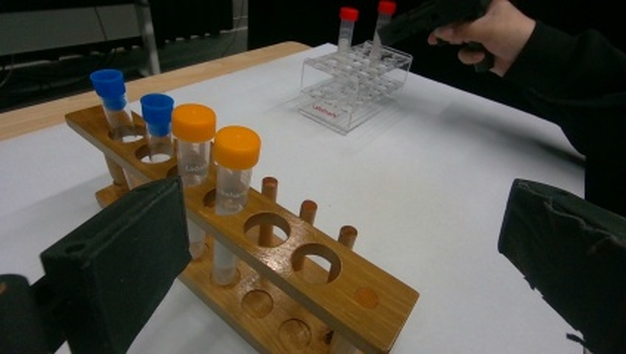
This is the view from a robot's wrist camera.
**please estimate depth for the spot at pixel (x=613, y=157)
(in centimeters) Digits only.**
38.4

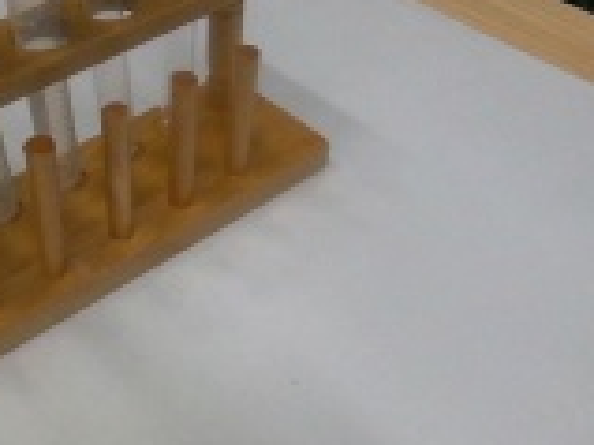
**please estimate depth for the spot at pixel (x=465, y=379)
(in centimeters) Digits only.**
29.4

